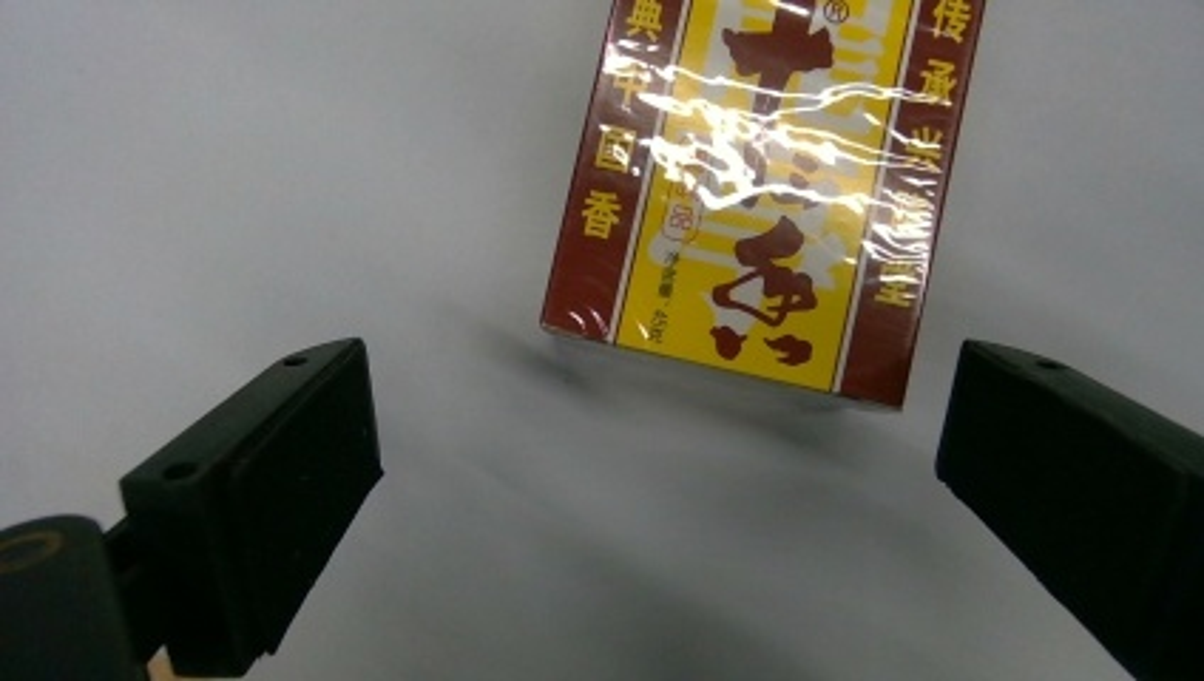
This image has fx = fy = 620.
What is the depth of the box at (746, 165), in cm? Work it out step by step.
Physical span ≈ 5.8 cm
Edge pixels: (585, 133), (941, 205)
Apparent span = sqrt((941 - 585)^2 + (205 - 133)^2) = 363 px
Distance = focal length * physical span / apparent span = 620 * 5.8 / 363 = 9.9 cm
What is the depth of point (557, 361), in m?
0.122
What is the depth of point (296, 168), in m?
0.123
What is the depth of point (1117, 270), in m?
0.125
